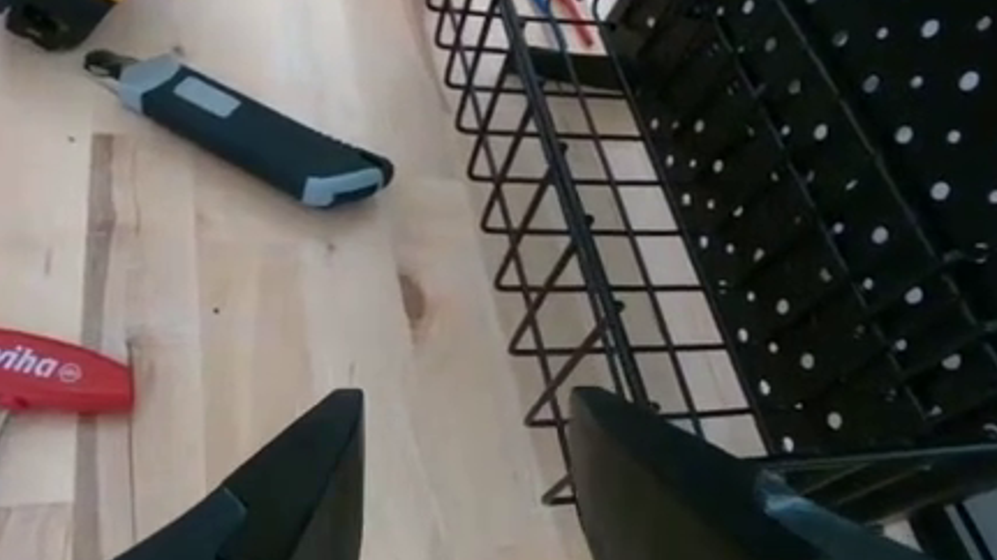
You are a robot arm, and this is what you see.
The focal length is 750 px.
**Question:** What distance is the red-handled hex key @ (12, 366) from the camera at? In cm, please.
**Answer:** 25.4 cm.

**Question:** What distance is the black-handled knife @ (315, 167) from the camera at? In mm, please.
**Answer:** 330 mm.

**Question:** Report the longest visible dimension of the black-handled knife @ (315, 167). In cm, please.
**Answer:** 15.1 cm.

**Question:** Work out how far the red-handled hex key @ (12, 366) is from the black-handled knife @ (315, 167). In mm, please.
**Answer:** 146 mm.

